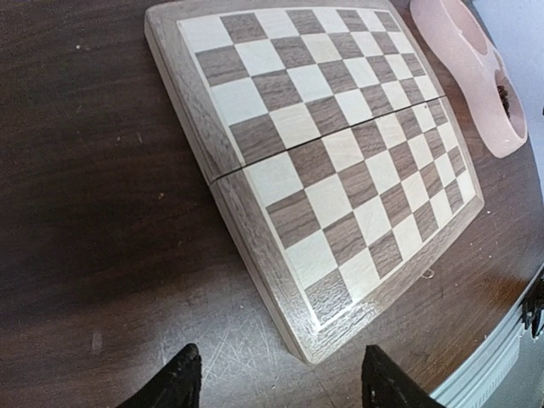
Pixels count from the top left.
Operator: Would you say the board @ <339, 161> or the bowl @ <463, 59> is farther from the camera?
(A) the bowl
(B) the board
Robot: (A) the bowl
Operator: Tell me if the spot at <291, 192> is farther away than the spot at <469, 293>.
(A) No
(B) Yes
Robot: (A) No
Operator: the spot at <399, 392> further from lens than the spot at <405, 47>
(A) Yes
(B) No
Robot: (B) No
